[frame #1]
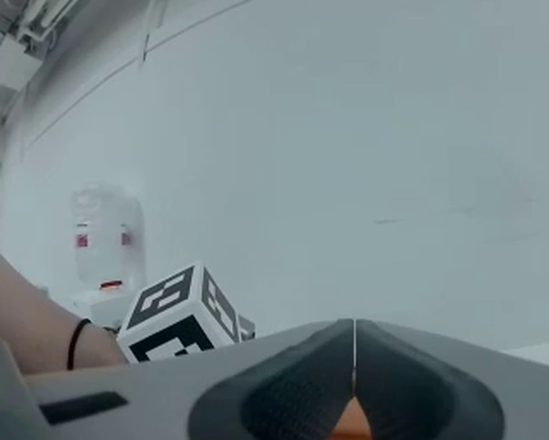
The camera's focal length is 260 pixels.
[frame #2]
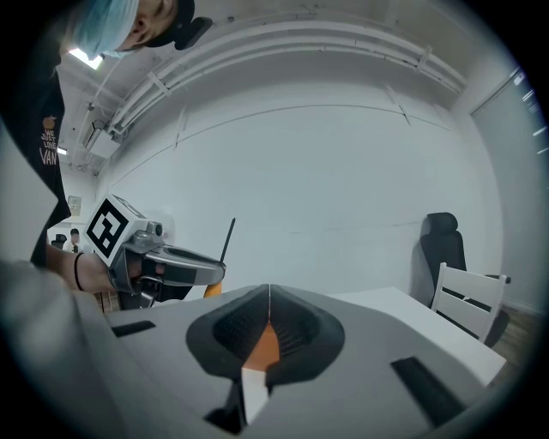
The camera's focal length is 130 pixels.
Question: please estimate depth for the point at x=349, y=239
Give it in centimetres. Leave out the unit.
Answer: 78.4

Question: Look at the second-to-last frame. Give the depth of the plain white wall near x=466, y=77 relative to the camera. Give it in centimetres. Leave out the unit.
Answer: 58.8

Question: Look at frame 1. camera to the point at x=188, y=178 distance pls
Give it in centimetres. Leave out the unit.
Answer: 113.8

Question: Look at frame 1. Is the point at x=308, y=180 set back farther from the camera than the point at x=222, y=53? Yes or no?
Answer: No.

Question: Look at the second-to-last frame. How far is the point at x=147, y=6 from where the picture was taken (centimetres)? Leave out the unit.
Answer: 140.1

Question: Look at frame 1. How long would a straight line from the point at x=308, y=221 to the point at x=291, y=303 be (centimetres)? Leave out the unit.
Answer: 29.2

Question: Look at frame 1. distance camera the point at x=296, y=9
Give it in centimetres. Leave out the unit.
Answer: 89.6

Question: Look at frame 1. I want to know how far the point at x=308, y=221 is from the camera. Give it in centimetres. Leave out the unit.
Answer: 86.2

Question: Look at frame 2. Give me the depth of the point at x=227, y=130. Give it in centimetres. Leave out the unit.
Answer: 103.2

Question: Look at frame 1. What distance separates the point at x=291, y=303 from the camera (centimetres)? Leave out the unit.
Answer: 90.0

